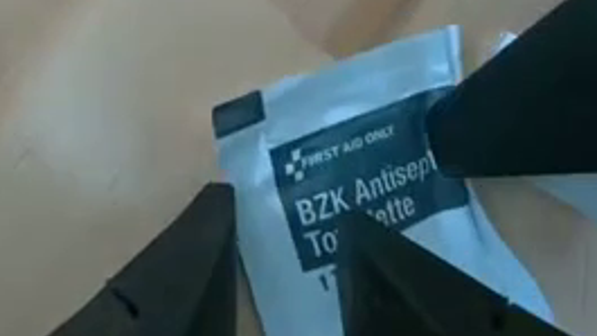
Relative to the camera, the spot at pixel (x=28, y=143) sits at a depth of 9.3 centimetres.
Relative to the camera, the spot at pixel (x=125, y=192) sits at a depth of 10.1 centimetres.
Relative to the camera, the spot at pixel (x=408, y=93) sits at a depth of 12.1 centimetres.
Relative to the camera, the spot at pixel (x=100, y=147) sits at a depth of 9.8 centimetres.
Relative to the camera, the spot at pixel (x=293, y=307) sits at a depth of 11.3 centimetres.
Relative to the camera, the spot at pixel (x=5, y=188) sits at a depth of 9.2 centimetres.
